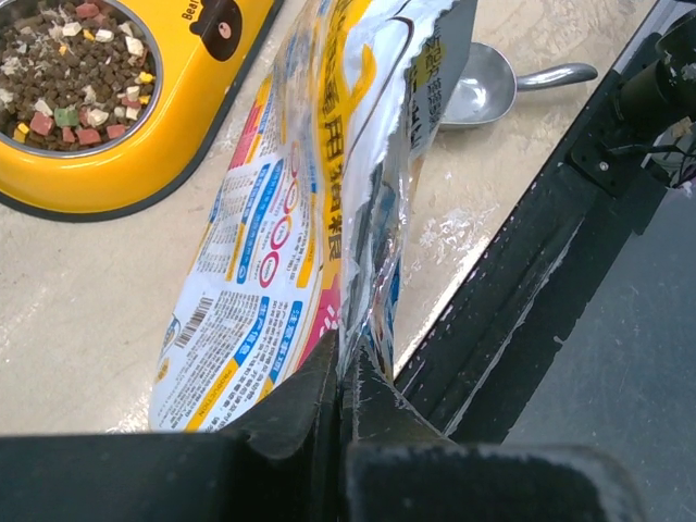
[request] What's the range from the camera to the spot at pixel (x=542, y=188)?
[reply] 45.6cm.
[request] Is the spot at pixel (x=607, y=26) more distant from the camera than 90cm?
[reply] No.
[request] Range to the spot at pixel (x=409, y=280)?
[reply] 42.4cm.
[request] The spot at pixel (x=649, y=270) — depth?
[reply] 45.7cm.
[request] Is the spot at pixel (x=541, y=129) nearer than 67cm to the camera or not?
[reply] Yes.
